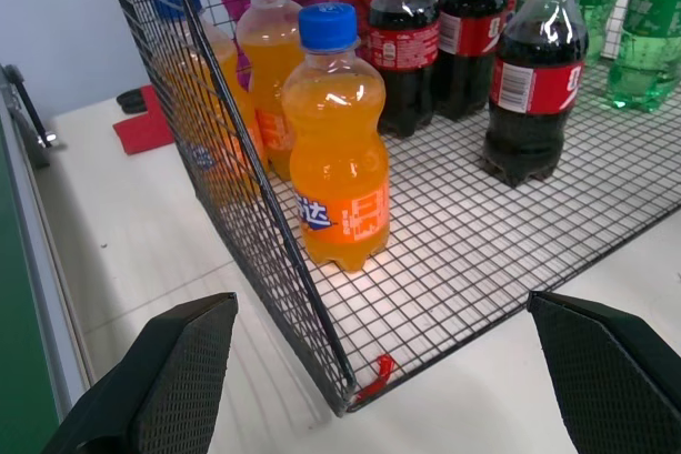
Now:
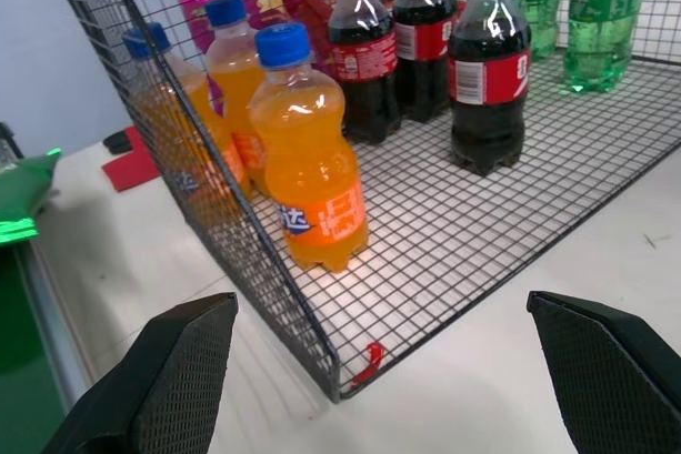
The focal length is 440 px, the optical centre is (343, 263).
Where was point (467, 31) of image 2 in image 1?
[521, 33]
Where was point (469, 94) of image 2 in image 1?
[512, 101]
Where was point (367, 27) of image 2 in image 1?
[411, 13]
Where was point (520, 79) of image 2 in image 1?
[569, 91]
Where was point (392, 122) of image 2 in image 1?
[423, 117]
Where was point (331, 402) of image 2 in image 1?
[334, 414]
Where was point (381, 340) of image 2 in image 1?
[392, 352]
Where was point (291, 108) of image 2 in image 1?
[328, 97]
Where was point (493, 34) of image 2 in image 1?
[550, 40]
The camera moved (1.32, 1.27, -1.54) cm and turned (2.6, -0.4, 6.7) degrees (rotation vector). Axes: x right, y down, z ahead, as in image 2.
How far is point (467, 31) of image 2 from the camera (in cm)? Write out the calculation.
Match in image 1: (521, 33)
Lens distortion: small
Without the rotation = (521, 33) rotated by (-2.6, 0.4, -6.7) degrees = (494, 38)
Disparity in x = 494 − 467 = 27 px
Pixels from centre = 494 − 343 = 151 px
Depth = (focal length × move right − pixels from centre × move ahead) / disparity = (440 × 1.32 − 151 × (-1.54)) / 27 = (580.8 − (-232.54)) / 27 = 813.34 / 27 = 30.1 cm
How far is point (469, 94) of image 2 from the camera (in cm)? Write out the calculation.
Match in image 1: (512, 101)
Lens distortion: small
Without the rotation = (512, 101) rotated by (-2.6, 0.4, -6.7) degrees = (494, 105)
Disparity in x = 494 − 469 = 25 px
Pixels from centre = 494 − 343 = 151 px
Depth = (focal length × move right − pixels from centre × move ahead) / disparity = (440 × 1.32 − 151 × (-1.54)) / 25 = (580.8 − (-232.54)) / 25 = 813.34 / 25 = 32.5 cm
